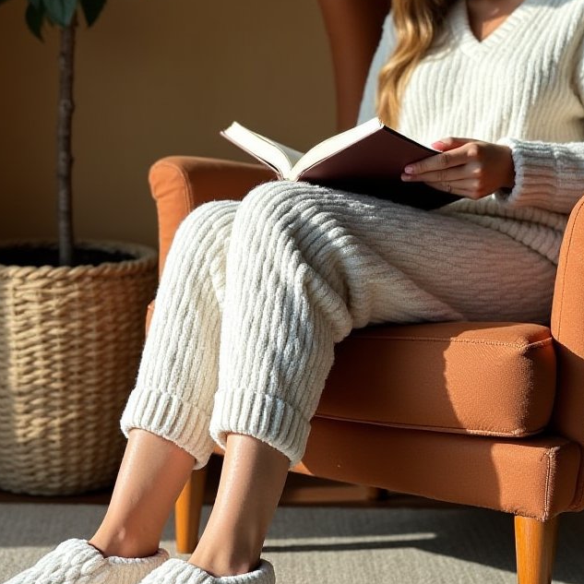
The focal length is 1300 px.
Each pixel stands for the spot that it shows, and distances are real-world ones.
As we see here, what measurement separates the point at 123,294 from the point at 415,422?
0.76m

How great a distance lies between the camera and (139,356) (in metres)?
2.30

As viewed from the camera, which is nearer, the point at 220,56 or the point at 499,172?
the point at 499,172

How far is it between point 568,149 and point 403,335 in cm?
35

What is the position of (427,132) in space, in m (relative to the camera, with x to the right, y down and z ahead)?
(0.21, -0.25, 2.00)

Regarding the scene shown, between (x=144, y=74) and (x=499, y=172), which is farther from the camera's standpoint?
(x=144, y=74)

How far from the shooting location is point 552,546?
162 centimetres

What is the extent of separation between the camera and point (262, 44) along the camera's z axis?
2569 millimetres

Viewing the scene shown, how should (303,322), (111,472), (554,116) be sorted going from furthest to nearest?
(111,472) → (554,116) → (303,322)

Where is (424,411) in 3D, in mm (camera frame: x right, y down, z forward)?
(166, 149, 1627)

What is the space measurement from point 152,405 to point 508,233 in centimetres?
56

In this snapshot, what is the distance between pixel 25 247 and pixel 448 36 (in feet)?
2.97

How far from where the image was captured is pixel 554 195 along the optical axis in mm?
1720

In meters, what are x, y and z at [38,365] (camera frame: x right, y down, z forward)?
(-0.42, 0.12, 2.20)

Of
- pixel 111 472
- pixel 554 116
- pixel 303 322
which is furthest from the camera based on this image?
pixel 111 472

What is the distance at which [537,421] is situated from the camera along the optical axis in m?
1.58

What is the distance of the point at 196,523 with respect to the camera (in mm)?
1932

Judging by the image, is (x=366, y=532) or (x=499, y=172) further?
(x=366, y=532)

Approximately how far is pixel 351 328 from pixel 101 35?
3.87ft

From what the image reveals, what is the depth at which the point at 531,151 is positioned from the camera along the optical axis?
1.71m

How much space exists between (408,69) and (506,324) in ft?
1.86

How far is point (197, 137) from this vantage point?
2.60 m

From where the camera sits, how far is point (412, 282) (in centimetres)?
166
